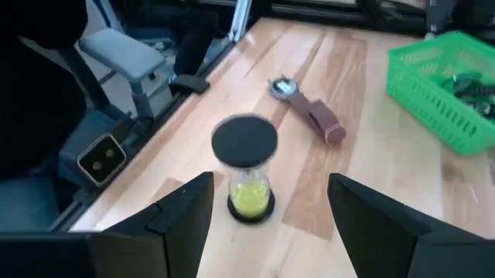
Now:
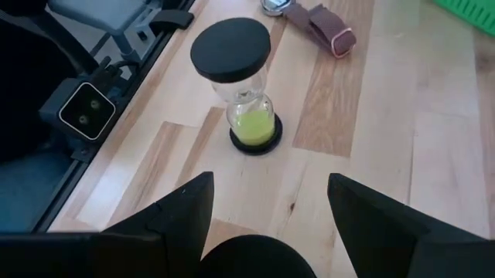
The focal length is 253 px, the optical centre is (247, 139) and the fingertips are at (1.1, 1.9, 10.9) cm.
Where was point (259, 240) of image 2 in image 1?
out of view
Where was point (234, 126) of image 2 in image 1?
[233, 196]
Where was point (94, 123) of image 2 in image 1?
[104, 169]
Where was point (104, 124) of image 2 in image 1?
[112, 171]
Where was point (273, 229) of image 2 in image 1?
out of view
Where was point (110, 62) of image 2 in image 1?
[130, 116]
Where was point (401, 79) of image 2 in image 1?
[380, 175]
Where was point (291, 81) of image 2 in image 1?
[287, 160]
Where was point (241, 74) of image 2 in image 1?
[251, 165]
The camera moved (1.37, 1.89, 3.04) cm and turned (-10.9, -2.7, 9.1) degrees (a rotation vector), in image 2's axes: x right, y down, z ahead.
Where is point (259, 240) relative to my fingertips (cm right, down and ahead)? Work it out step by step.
Same point in image 1: out of view, so can't triangulate
Estimated depth ≈ 8.7 cm
Right of the camera = (x − centre x) × depth ÷ focal length = (259 − 247) × 8.7 ÷ 253 = 0.4 cm
Down from the camera = (y − centre y) × depth ÷ focal length = (240 − 139) × 8.7 ÷ 253 = 3.5 cm
Offset = (right, down, depth) − fingertips = (0.4, 3.5, 8.7) − (1.1, 1.9, 10.9) = (-0.7, 1.6, -2.2) cm
Between the fingers? maybe
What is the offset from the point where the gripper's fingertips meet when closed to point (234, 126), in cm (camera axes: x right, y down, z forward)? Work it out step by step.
Same point in image 1: (233, 196)
Lens distortion: small
With the camera's turn undone = (233, 196) rotated by (10.9, 2.7, -9.1) degrees = (250, 148)
Shift in y = 148 − 126 = 22 px
Pixels from centre = 148 − 139 = 9 px
Depth = (focal length × move down − pixels from centre × move ahead) ÷ shift = (253 × 1.89 − 9 × 3.04) ÷ 22 = (478.17 − 27.36) ÷ 22 = 450.81 ÷ 22 = 20.5 cm
Right of the camera = (x − centre x) × depth ÷ focal length = (234 − 247) × 20.5 ÷ 253 = -1.1 cm
Down from the camera = (y − centre y) × depth ÷ focal length = (126 − 139) × 20.5 ÷ 253 = -1.1 cm
Offset = (right, down, depth) − fingertips = (-1.1, -1.1, 20.5) − (1.1, 1.9, 10.9) = (-2.2, -3.0, 9.6) cm
Between the fingers? no
